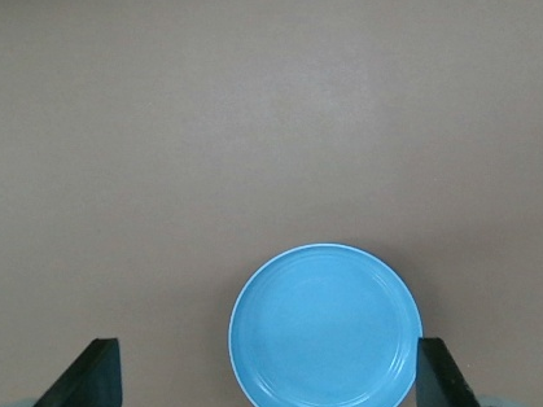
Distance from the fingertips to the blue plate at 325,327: 15 in.
